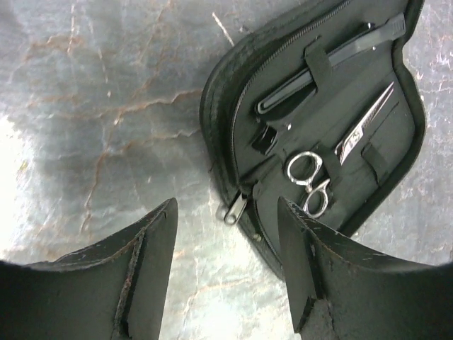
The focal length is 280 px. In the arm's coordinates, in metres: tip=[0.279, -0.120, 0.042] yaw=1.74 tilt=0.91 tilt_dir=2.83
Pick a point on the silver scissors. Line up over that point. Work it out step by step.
Silver scissors: at (354, 134)
Going straight down, the gripper lands at: (200, 194)
Gap right in the picture ≈ 0.136 m
Gap up in the picture ≈ 0.039 m
Picture right, in the arm's axes = (cos(yaw), sin(yaw)) = (cos(1.74), sin(1.74)) = (-0.168, 0.986)
Picture up, in the arm's axes = (-sin(yaw), cos(yaw)) = (-0.986, -0.168)
Move = gap right * picture right + gap up * picture up = 0.136 * (-0.168, 0.986) + 0.039 * (-0.986, -0.168) = (-0.061, 0.128) m
Goal = tip + move = (0.279, -0.120) + (-0.061, 0.128) = (0.218, 0.008) m
Length of the move = sqrt((-0.061)^2 + 0.128^2) = 0.142 m
Lined up before moving (within 0.02 m)? 0.142 >= 0.02, so no
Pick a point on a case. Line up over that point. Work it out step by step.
Case: at (287, 93)
Going straight down, the gripper lands at: (200, 194)
Gap right in the picture ≈ 0.038 m
Gap up in the picture ≈ 0.061 m
Picture right, in the arm's axes = (cos(yaw), sin(yaw)) = (cos(1.74), sin(1.74)) = (-0.168, 0.986)
Picture up, in the arm's axes = (-sin(yaw), cos(yaw)) = (-0.986, -0.168)
Move = gap right * picture right + gap up * picture up = 0.038 * (-0.168, 0.986) + 0.061 * (-0.986, -0.168) = (-0.067, 0.027) m
Goal = tip + move = (0.279, -0.120) + (-0.067, 0.027) = (0.212, -0.093) m
Length of the move = sqrt((-0.067)^2 + 0.027^2) = 0.072 m
Lined up before moving (within 0.02 m)? 0.072 >= 0.02, so no
